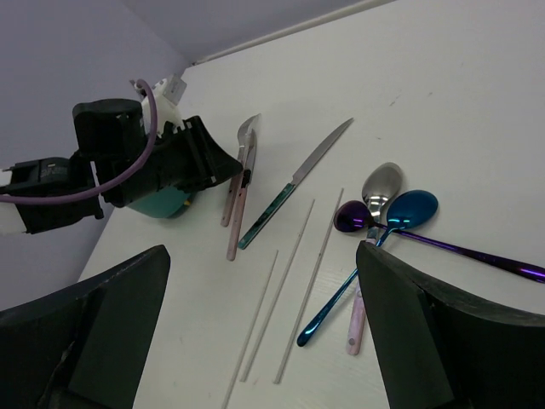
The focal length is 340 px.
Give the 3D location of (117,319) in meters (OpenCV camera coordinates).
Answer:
(-0.047, 0.034, 0.099)

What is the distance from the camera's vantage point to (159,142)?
1.333ft

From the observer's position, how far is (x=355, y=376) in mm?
305

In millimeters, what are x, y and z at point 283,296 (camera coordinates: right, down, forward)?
(10, 104, 392)

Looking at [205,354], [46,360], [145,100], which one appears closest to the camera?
[46,360]

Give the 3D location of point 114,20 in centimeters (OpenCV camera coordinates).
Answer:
(-37.1, -43.4, 77.3)

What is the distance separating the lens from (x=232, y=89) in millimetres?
690

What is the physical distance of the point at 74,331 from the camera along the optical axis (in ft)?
0.258

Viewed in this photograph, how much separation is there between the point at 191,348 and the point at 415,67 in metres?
0.465

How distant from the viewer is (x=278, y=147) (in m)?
0.516

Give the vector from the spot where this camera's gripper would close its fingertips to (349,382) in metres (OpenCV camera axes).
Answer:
(0.074, 0.141, 0.157)

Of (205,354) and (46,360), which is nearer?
(46,360)

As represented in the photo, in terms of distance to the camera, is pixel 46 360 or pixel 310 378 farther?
pixel 310 378

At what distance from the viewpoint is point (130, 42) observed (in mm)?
805

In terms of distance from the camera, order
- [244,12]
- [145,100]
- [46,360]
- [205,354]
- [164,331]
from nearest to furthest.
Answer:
[46,360] → [145,100] → [205,354] → [164,331] → [244,12]

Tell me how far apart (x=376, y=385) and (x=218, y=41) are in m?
0.795

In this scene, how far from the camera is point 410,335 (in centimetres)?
9.1

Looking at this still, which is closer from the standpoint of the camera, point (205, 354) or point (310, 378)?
point (310, 378)

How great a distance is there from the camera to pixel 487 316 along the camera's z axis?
0.225 ft

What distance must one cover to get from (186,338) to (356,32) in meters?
0.520

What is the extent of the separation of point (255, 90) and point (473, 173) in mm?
427

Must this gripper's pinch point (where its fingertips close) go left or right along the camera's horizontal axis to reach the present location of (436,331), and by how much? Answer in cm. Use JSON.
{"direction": "right", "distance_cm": 4.3}

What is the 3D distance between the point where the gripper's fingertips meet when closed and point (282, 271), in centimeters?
26.7

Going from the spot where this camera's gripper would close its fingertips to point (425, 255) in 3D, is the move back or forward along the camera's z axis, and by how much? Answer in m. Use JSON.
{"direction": "forward", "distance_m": 0.163}

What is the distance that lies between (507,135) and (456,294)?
297 millimetres

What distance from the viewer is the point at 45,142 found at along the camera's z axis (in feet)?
2.335

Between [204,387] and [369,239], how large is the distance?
10.50 inches
